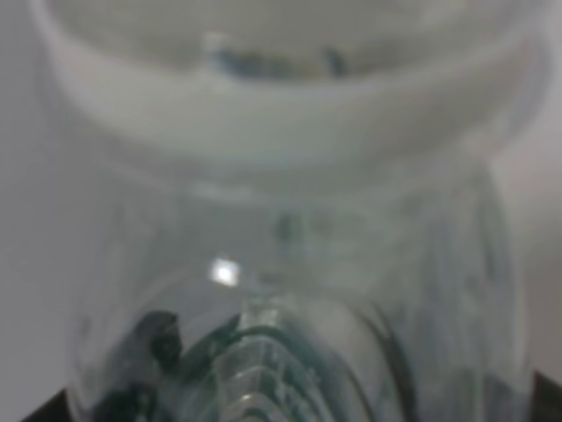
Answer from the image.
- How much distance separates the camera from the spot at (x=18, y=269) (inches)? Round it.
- About 11 in
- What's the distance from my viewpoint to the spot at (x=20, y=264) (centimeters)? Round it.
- About 28 cm
